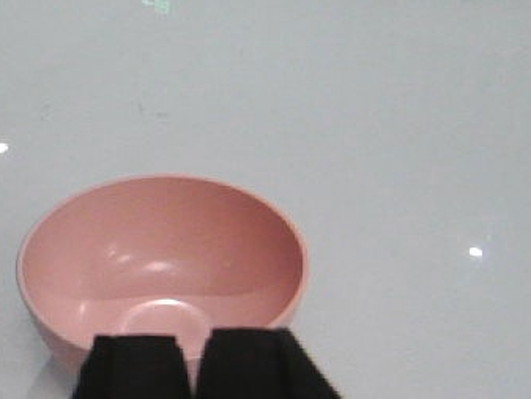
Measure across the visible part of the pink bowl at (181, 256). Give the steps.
Actual size ≈ 13.3 cm
Edges: (17, 275), (306, 267)
Size in pixels = sqrt((306 - 17)^2 + (275 - 267)^2) = 289 px
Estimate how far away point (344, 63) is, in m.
0.679
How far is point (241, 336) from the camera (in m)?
0.113
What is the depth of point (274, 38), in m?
0.725
